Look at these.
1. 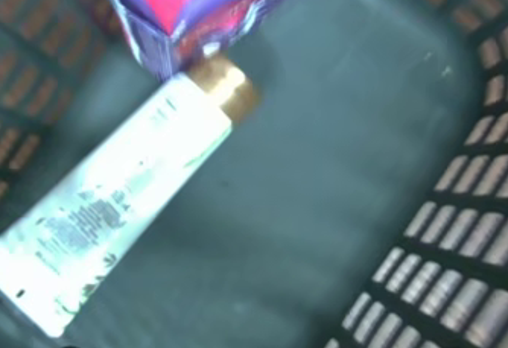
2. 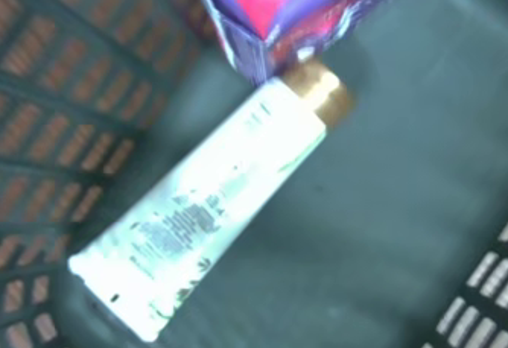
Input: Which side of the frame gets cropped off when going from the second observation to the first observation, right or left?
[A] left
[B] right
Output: [A] left
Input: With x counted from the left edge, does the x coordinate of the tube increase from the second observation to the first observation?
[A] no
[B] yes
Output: [A] no
